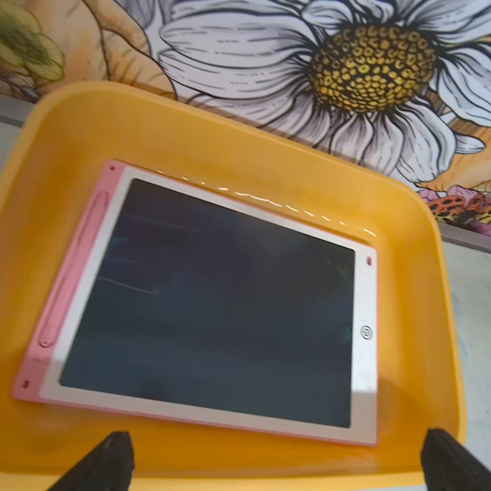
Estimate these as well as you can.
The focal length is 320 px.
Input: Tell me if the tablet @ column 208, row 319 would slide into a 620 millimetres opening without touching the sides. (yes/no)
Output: yes
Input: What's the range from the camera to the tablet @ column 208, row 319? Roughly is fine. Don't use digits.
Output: two hundred sixty-eight millimetres
